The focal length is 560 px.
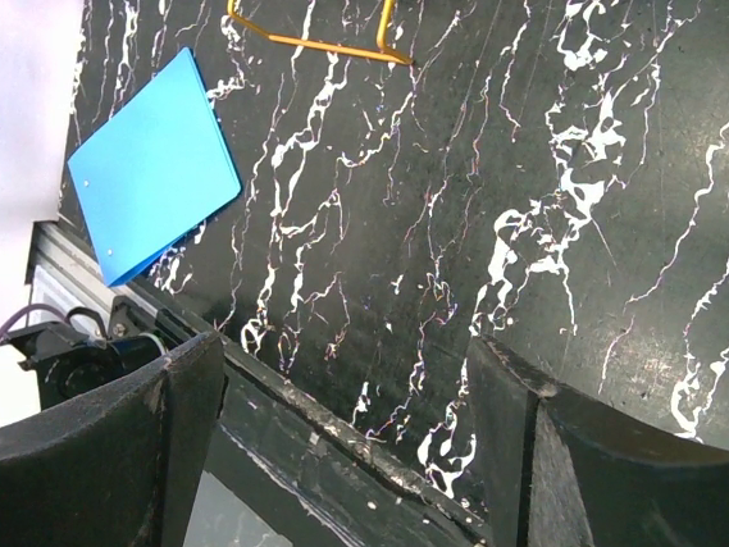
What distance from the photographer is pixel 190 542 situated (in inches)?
23.97

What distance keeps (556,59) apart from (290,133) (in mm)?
226

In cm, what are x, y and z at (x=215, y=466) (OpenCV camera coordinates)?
(-15.3, 20.0, 57.1)

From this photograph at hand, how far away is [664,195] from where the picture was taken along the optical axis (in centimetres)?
31.6

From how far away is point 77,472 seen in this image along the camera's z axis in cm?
7.5

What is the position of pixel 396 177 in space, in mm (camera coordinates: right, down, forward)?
(24, -72, 419)

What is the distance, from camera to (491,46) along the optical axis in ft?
1.208

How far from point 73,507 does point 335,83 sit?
41.3cm

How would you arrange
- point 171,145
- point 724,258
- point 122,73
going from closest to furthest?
point 724,258 → point 171,145 → point 122,73

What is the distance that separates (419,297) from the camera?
16.35 inches

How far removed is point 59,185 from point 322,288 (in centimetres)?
45.4

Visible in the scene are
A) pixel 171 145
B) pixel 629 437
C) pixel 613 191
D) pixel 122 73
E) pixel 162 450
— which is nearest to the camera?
pixel 629 437

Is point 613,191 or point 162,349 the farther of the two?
point 162,349

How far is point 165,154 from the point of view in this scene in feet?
1.846

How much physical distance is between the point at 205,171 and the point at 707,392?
446 mm

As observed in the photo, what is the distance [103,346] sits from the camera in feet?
1.697

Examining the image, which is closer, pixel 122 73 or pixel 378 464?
pixel 378 464

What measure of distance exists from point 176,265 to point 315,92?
0.802 feet

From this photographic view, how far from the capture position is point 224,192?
0.524 m

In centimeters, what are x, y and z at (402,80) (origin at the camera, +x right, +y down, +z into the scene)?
(2.8, -14.2, 40.9)

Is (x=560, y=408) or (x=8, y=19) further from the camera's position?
(x=8, y=19)

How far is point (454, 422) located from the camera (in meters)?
0.406

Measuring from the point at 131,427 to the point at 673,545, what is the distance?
0.080 metres
